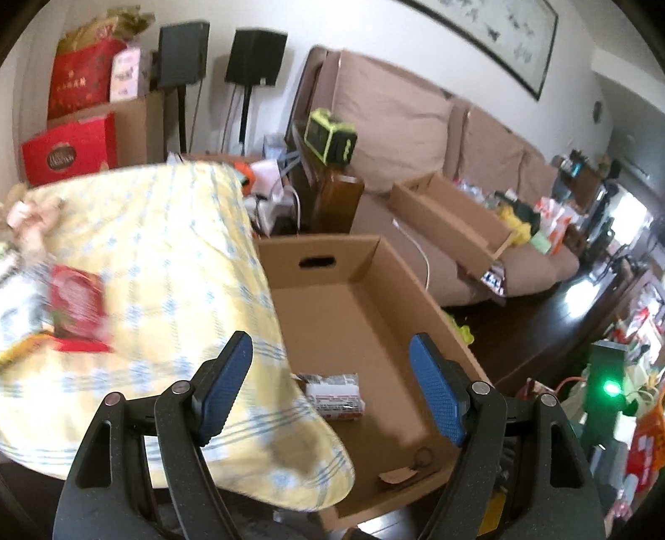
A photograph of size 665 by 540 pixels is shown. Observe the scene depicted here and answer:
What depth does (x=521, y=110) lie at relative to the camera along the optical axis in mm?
1196

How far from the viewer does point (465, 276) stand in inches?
25.26

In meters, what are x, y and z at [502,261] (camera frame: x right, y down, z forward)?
(0.585, -0.030, 0.750)

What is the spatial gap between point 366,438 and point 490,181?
4.209 feet

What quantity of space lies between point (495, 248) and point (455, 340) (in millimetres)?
572

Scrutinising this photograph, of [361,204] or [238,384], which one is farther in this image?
[361,204]

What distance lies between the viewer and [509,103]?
3.745ft

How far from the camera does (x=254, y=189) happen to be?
2.204 feet

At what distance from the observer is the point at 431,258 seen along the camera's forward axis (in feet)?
2.086

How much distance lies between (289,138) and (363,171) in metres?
0.340

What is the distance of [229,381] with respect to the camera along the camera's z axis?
0.084m

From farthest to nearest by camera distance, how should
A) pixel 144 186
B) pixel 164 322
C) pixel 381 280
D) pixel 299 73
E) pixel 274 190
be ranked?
pixel 299 73 > pixel 274 190 > pixel 381 280 > pixel 144 186 > pixel 164 322

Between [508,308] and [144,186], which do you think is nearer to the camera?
[144,186]

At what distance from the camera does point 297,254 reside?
428 mm

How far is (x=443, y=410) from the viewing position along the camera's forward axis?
0.235 ft

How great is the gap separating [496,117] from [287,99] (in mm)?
1311

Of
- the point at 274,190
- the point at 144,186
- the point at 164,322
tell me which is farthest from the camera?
the point at 274,190

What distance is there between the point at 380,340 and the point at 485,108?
5.144 feet

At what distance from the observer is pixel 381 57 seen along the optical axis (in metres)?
0.852

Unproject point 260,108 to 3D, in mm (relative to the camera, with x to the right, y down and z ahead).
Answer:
(-302, -679, 904)

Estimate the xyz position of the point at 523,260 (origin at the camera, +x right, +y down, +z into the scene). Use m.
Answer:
(0.755, -0.035, 0.815)

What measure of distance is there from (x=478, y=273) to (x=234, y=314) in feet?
2.124

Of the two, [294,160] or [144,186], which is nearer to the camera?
[144,186]
